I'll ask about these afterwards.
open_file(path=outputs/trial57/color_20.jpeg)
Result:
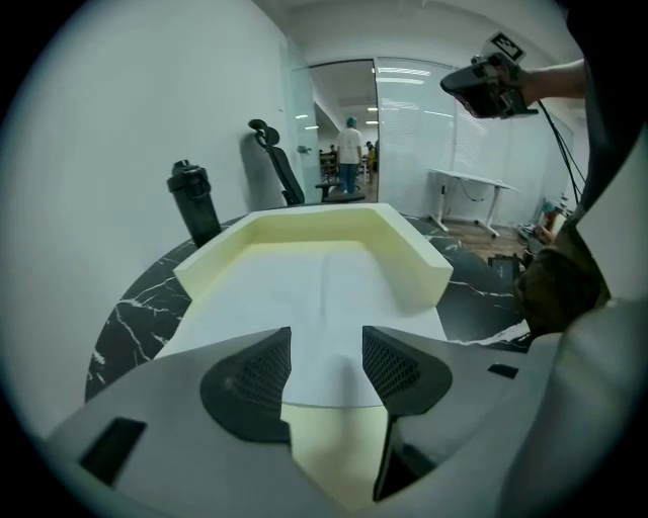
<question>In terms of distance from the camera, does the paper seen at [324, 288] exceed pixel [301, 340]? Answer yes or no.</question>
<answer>Yes</answer>
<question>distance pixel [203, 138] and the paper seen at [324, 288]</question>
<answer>The distance is about 37 inches.</answer>
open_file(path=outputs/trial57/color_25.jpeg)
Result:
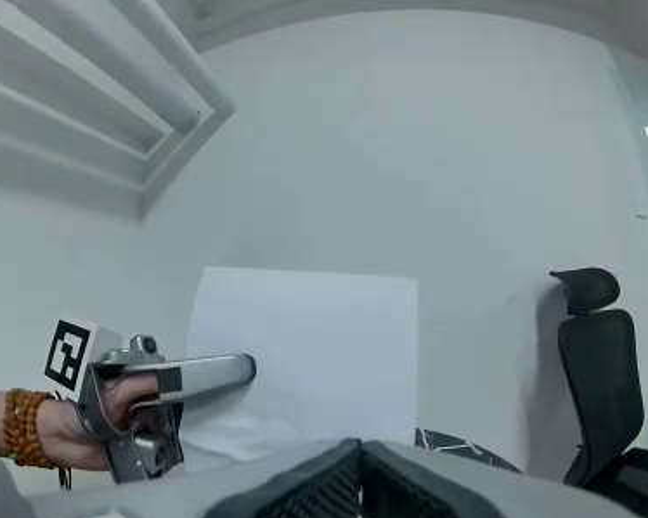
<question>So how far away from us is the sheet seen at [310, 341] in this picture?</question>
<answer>About 8 inches.</answer>
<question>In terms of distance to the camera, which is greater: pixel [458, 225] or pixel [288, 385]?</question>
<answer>My answer is pixel [458, 225].</answer>
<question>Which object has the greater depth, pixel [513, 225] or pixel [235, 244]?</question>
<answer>I think pixel [235, 244].</answer>
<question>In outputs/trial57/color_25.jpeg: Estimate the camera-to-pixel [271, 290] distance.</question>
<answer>Close to 9 inches.</answer>
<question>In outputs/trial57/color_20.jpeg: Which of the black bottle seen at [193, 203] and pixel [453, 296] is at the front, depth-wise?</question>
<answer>pixel [453, 296]</answer>
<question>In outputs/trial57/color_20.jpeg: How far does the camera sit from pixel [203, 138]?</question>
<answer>20 inches from the camera.</answer>
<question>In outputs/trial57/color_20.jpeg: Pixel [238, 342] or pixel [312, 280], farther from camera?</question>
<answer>Pixel [312, 280] is the more distant one.</answer>
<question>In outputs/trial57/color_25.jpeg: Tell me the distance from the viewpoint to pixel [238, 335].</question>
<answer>9 inches, roughly.</answer>
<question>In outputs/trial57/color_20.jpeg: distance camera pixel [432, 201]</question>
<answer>80 inches, roughly.</answer>
